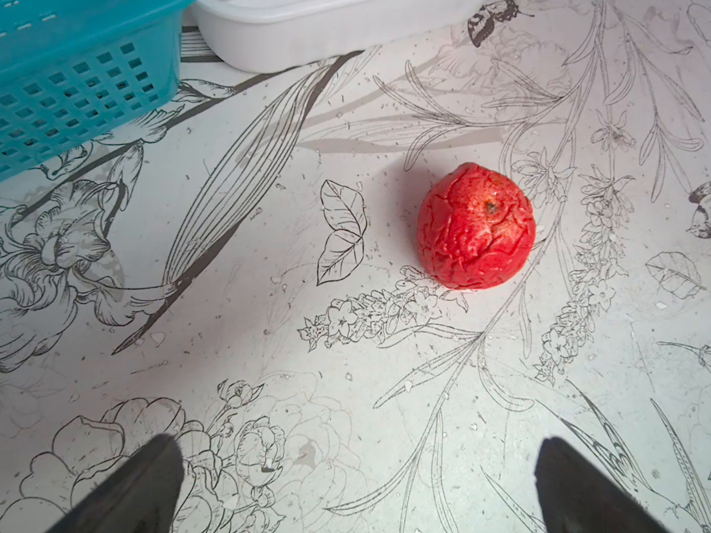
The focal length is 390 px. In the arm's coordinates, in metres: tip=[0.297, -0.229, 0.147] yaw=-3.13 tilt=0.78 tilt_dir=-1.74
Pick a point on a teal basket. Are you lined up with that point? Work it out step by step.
Teal basket: pixel (7, 11)
Where the gripper would land if it went straight down: (321, 407)
Error right in the image ≈ -0.208 m
Error up in the image ≈ 0.225 m
Image right, in the arm's axes = (cos(yaw), sin(yaw)) = (cos(-3.13), sin(-3.13)) = (-1.000, -0.012)
Image up, in the arm's axes = (-sin(yaw), cos(yaw)) = (0.012, -1.000)
Move = error right * image right + error up * image up = -0.208 * (-1.000, -0.012) + 0.225 * (0.012, -1.000) = (0.211, -0.223) m
Goal = tip + move = (0.297, -0.229) + (0.211, -0.223) = (0.508, -0.452) m
Distance to move = sqrt(0.211^2 + (-0.223)^2) = 0.307 m
Lined up (within 0.02 m)? 0.307 >= 0.02, so no
